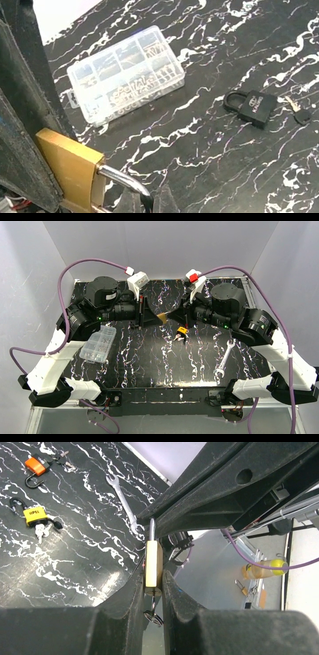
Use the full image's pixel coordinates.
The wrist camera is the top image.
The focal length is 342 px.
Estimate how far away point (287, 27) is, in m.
0.656
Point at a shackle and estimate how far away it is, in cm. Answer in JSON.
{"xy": [123, 179], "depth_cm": 14.1}
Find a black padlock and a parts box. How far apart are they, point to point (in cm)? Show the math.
Black padlock: at (254, 105), depth ≈ 58.3 cm
Parts box: at (126, 74), depth ≈ 64.9 cm
Offset in the image plane ≈ 23.4 cm
Depth offset = 64.9 - 58.3 = 6.6 cm
Straight-line distance = sqrt(offset in the image plane^2 + depth offset^2) = sqrt(23.4^2 + 6.6^2) = 24.3 cm
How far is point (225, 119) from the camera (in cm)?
61.1
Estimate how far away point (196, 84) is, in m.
0.649
